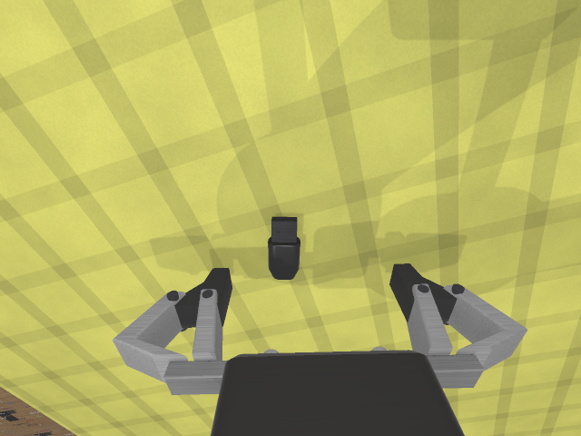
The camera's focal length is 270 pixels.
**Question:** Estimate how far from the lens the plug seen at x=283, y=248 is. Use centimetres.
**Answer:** approximately 12.9 cm

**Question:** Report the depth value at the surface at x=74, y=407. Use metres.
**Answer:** approximately 0.224 m

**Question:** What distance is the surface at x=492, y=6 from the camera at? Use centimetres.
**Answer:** approximately 8.9 cm

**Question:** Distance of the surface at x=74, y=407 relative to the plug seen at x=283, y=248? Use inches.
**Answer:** approximately 9.7 in

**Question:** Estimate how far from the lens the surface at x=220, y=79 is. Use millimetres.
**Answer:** approximately 101 mm

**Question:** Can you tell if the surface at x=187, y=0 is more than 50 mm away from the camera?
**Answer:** yes

